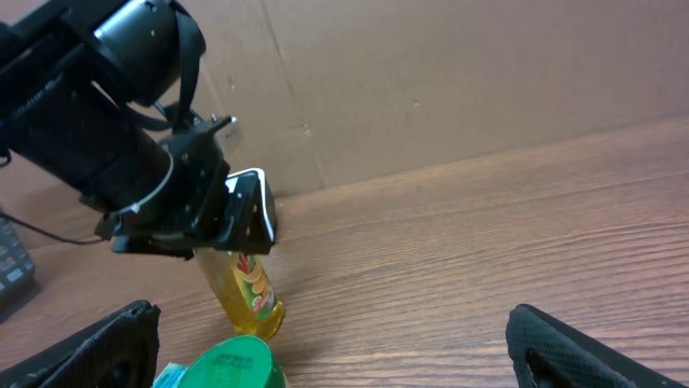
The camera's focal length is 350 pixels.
<question>Where is the green-lidded jar left-right relative to the gripper fingers, and how far, in centimetres? Format: JSON Use signs: + is left.</question>
<answer>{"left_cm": 6.8}</answer>
<question>Where is the yellow bottle left-right relative to the gripper fingers, and how far, in centimetres? Format: JSON Use signs: + is left.</question>
<answer>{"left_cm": 10.0}</answer>
<question>How far to go forward till I'm level with the yellow bottle, in centimetres? Format: JSON</question>
<answer>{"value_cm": 18.9}</answer>
<question>What's the along-axis gap between the gripper tips and the green-lidded jar, in centimetres? Format: JSON</question>
<answer>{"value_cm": 8.7}</answer>
